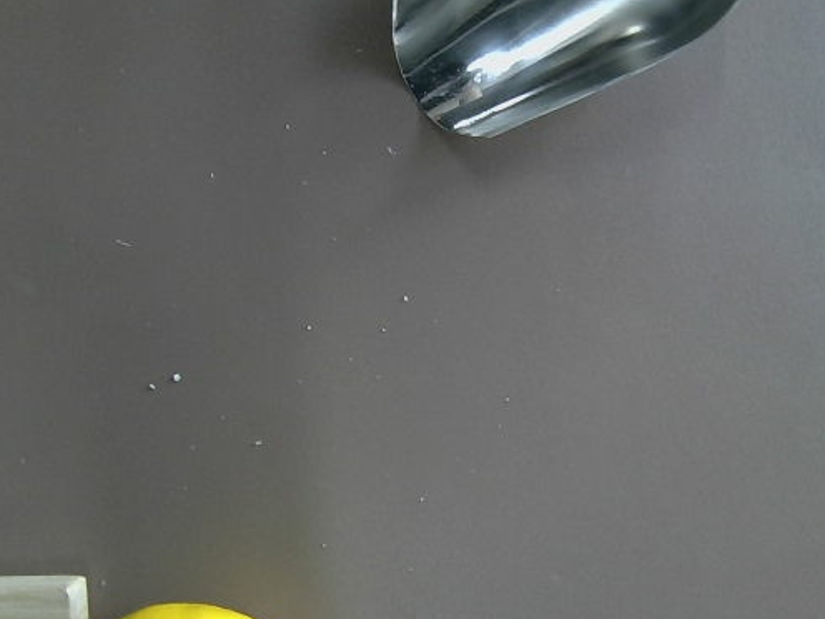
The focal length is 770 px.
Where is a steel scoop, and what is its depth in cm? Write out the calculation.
Pixel: (576, 15)
Edges: (391, 34), (701, 34)
Size in the image = 701 - 391 = 310 px
Actual size ≈ 12.2 cm
Depth = focal length * actual size / size in the image = 770 * 12.2 / 310 = 30.3 cm
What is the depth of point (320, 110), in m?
0.328
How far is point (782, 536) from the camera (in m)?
0.343
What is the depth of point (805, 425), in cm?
34.1
